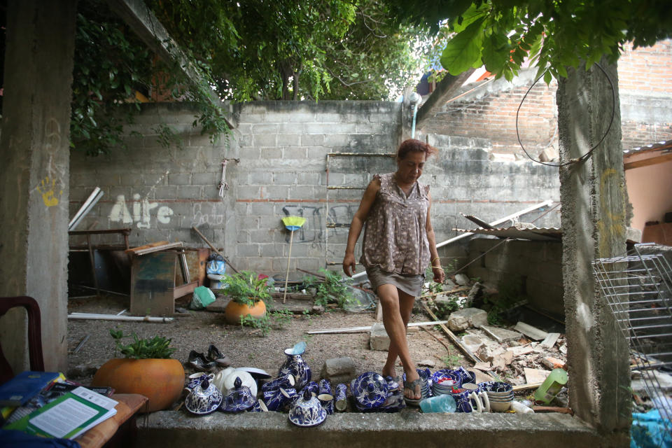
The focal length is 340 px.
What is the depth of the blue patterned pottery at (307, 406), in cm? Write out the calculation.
Edges: (292, 424), (318, 398)
True span ≈ 20.1 cm
Span in the image = √((318 − 292)² + (424 − 398)²) = 37 px
Distance = focal length × true span / span in the image = 340 × 20.1 / 37 = 184.7 cm
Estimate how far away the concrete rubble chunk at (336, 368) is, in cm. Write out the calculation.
Edges: (321, 371), (355, 371)
True span ≈ 26.1 cm
Span in the image = 355 − 321 = 34 px
Distance = focal length × true span / span in the image = 340 × 26.1 / 34 = 261.0 cm
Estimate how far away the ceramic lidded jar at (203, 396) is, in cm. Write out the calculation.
Edges: (189, 412), (217, 387)
True span ≈ 21.4 cm
Span in the image = √((217 − 189)² + (412 − 387)²) = 38 px
Distance = focal length × true span / span in the image = 340 × 21.4 / 38 = 191.5 cm
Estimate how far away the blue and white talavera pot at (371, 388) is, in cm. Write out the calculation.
Edges: (369, 371), (369, 411)
True span ≈ 24.4 cm
Span in the image = 411 − 371 = 40 px
Distance = focal length × true span / span in the image = 340 × 24.4 / 40 = 207.4 cm
